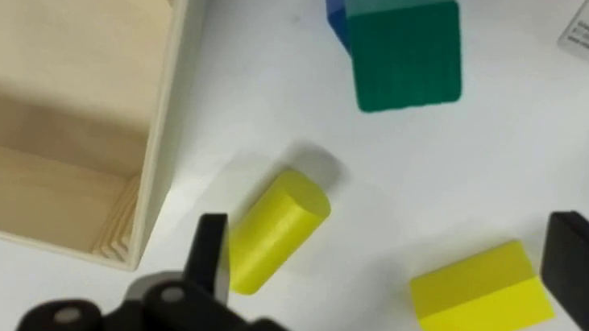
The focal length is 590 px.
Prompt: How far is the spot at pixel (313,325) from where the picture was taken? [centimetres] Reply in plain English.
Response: The spot at pixel (313,325) sits 33.9 cm from the camera.

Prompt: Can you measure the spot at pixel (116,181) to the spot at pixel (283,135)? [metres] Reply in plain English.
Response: From the spot at pixel (116,181) to the spot at pixel (283,135) it is 0.084 m.

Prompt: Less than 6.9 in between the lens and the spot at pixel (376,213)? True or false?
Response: false

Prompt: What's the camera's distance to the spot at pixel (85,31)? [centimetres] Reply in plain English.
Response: In this image, the depth of the spot at pixel (85,31) is roughly 25.2 cm.

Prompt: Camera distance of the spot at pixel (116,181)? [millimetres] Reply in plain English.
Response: From where the picture was taken, the spot at pixel (116,181) is about 284 mm away.

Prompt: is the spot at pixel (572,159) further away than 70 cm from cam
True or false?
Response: false

